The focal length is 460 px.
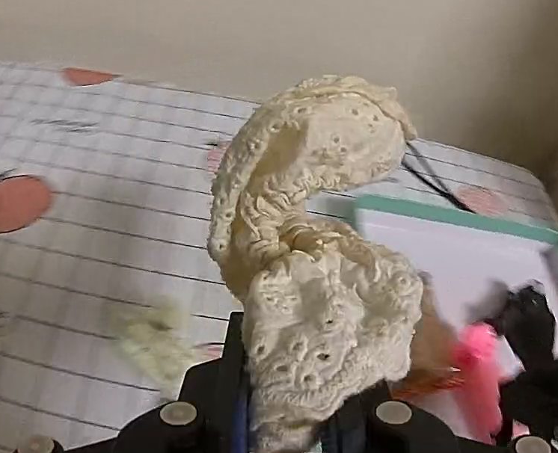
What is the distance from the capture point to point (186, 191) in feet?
1.23

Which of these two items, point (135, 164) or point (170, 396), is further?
point (135, 164)

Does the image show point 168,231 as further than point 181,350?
Yes

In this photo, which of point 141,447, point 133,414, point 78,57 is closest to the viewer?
point 141,447

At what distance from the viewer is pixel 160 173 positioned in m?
0.38

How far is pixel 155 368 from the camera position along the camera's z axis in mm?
266

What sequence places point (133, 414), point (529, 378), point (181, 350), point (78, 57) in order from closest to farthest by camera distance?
point (529, 378) → point (133, 414) → point (181, 350) → point (78, 57)

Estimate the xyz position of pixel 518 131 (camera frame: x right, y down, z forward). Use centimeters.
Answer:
(34.2, -13.3, 58.1)

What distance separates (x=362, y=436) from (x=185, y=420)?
0.03 m

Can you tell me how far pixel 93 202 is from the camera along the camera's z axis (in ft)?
1.12

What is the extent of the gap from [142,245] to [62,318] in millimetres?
83

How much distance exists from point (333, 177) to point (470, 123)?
532 mm

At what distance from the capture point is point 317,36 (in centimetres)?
50.4

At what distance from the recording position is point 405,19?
482mm

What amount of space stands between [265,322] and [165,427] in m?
0.03

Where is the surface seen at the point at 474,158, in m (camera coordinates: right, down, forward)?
(0.236, -0.080, 0.515)

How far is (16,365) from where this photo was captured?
0.788ft

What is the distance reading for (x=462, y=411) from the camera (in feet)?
0.93

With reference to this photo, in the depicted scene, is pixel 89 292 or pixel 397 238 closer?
pixel 89 292

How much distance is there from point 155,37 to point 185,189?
246 millimetres

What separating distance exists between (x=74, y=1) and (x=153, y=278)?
14.99 inches

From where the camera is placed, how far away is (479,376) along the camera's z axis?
0.28 meters

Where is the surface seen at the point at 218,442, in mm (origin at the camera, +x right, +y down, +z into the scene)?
(-11, 38, 75)
